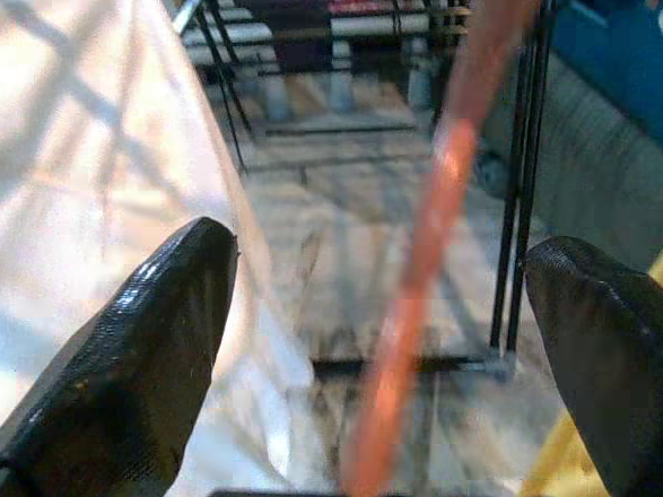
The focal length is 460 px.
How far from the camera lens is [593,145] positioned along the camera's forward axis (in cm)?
78.1

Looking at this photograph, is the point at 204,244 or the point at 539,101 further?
the point at 539,101

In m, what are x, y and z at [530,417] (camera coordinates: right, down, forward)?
(0.360, 0.305, 0.824)

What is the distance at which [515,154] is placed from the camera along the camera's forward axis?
27.16 inches

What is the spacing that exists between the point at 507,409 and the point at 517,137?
19.36 inches

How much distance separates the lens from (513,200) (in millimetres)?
722

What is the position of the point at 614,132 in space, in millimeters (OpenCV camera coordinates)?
(466, -190, 736)

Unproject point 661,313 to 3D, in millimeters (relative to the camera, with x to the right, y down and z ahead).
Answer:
(49, 10, 67)

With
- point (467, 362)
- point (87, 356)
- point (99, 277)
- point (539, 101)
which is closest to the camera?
point (87, 356)

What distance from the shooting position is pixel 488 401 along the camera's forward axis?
84.9 cm

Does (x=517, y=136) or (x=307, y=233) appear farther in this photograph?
(x=307, y=233)

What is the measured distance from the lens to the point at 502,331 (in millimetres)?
860

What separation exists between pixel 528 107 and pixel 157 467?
27.73 inches

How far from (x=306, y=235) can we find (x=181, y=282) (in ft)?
3.58

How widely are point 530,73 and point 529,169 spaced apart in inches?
5.46

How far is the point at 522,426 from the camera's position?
81.5 centimetres

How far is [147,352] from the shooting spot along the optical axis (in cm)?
6.3

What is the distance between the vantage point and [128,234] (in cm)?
23.9

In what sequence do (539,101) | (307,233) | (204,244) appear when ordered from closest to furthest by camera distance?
(204,244), (539,101), (307,233)

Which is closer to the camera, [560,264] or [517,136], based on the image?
[560,264]

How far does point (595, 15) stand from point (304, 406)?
2.711ft

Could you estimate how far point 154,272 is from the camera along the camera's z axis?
7.4cm
